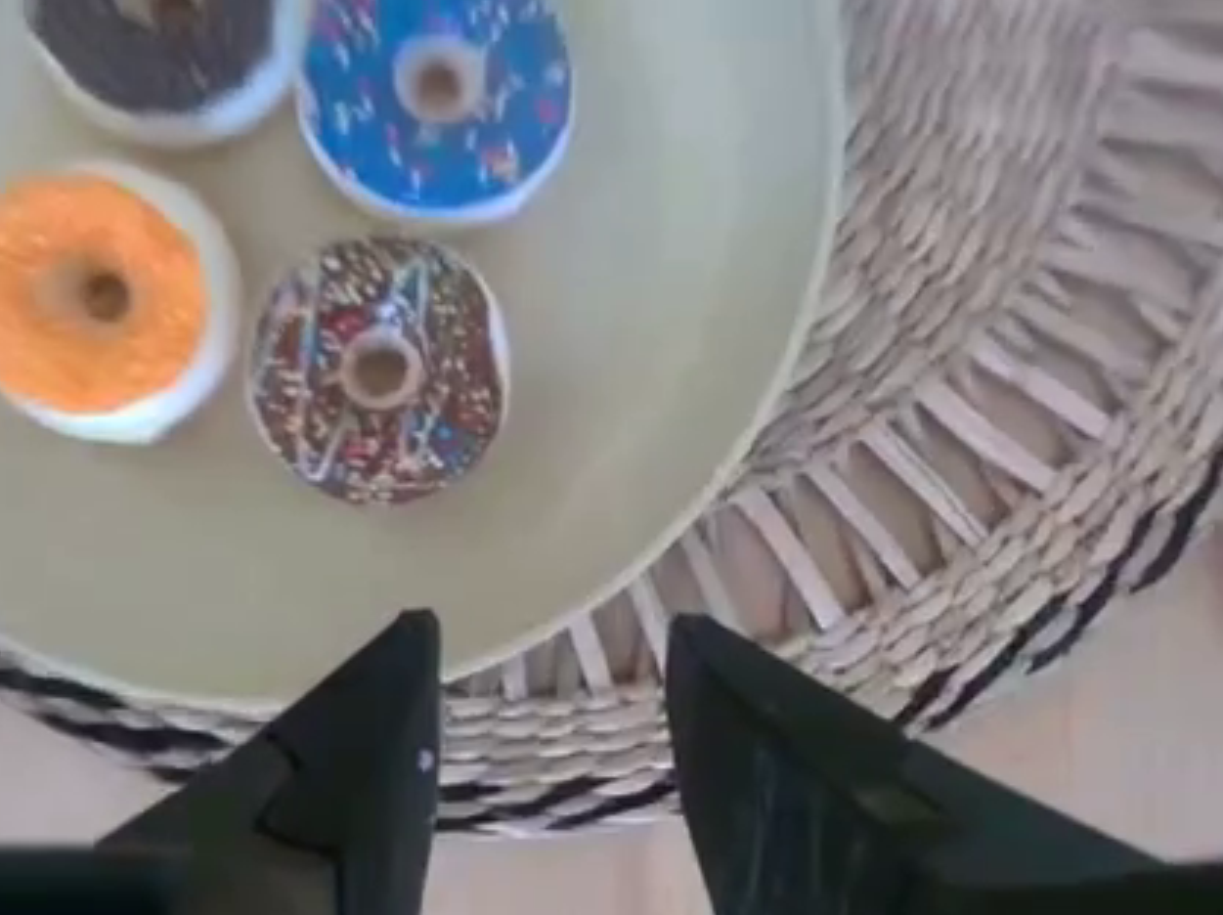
Grasp planning: width of the sprinkled donut at (382, 344)? A rough figure will do. Answer in a sentence.

Side to side, the width of the sprinkled donut at (382, 344) is about 5 cm.

distance from camera to the sprinkled donut at (382, 344)? A rough figure will do. Answer in a sentence.

The estimated depth of the sprinkled donut at (382, 344) from the camera is 17 cm.

